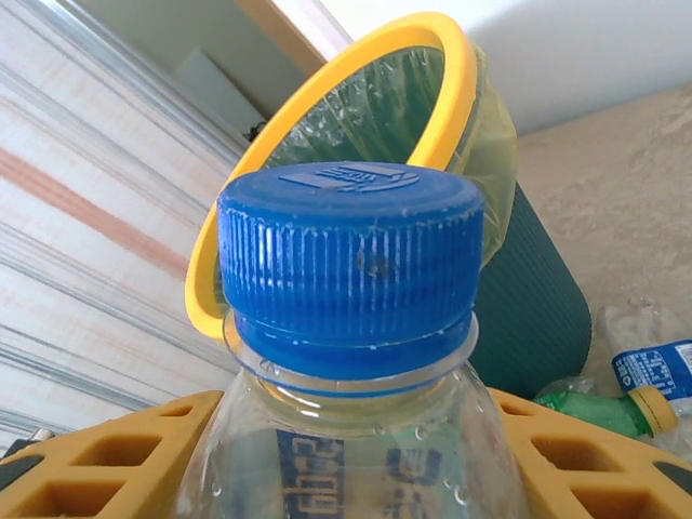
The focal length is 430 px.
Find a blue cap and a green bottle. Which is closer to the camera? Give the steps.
Blue cap: pixel (349, 260), depth ≈ 5.4 cm
Green bottle: pixel (642, 413), depth ≈ 27.9 cm
Comparison: 5.4 < 27.9
Closer to the camera: blue cap
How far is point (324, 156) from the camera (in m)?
0.436
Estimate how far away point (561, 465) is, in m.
0.070
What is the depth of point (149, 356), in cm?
69.7
